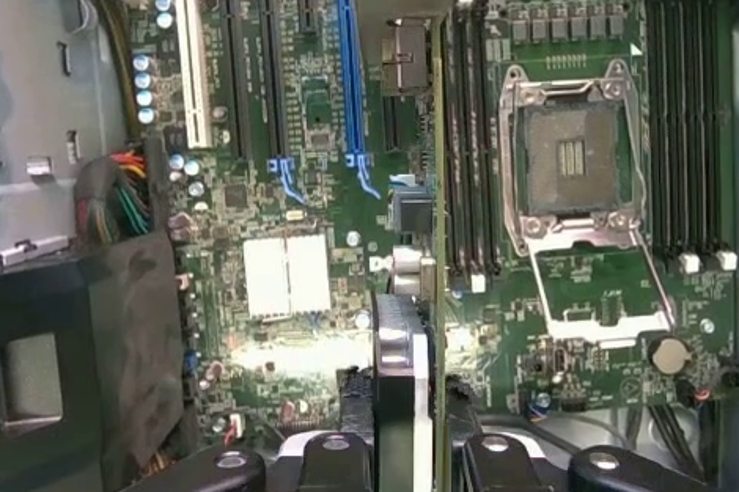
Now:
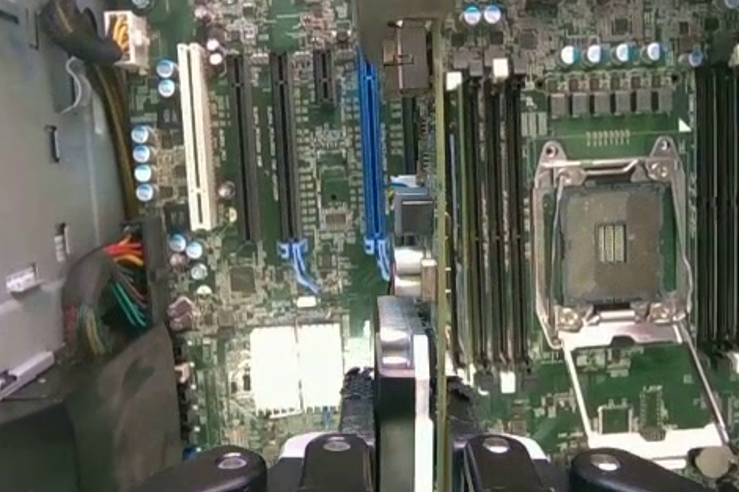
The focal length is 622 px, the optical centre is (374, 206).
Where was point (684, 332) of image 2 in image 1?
[640, 238]
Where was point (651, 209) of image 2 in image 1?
[607, 126]
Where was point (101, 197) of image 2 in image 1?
[107, 115]
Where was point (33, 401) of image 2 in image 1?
[52, 260]
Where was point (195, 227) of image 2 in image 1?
[192, 144]
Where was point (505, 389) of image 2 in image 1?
[476, 288]
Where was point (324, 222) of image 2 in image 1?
[309, 142]
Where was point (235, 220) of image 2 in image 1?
[228, 142]
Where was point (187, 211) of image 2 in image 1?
[185, 132]
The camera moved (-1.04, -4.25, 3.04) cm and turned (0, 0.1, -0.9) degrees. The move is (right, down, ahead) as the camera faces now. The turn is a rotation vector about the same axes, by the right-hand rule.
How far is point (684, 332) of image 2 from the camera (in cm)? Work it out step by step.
In image 1: (640, 238)
Lens distortion: small
With the camera's turn undone = (640, 238) rotated by (0, -0.1, 0.9) degrees = (638, 242)
Parallax in y = 242 − 332 = -90 px
Pixels from centre = 242 − 206 = 36 px
Depth = (focal length × move down − pixels from centre × move ahead) / parallax = (622 × (-4.25) − 36 × 3.04) / (-90) = (-2643.5 − 109.44) / (-90) = -2752.94 / (-90) = 30.6 cm
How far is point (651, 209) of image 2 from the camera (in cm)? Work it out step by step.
In image 1: (607, 126)
Lens distortion: small
With the camera's turn undone = (607, 126) rotated by (0, -0.1, 0.9) degrees = (607, 130)
Parallax in y = 130 − 209 = -79 px
Pixels from centre = 130 − 206 = -76 px
Depth = (focal length × move down − pixels from centre × move ahead) / parallax = (622 × (-4.25) − (-76) × 3.04) / (-79) = (-2643.5 − (-231.04)) / (-79) = -2412.46 / (-79) = 30.5 cm
